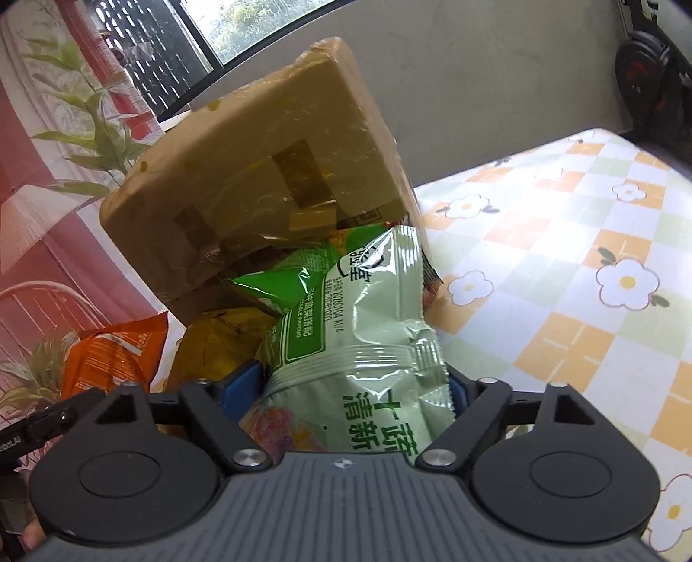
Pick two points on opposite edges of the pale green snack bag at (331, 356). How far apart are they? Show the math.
Physical span ≈ 6.6 cm
Endpoints: (269, 370), (435, 335)
Span in pixels = √((435 - 269)² + (370 - 335)²) = 170 px
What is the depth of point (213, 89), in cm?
123.3
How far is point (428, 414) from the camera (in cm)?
9.8
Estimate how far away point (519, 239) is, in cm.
27.4
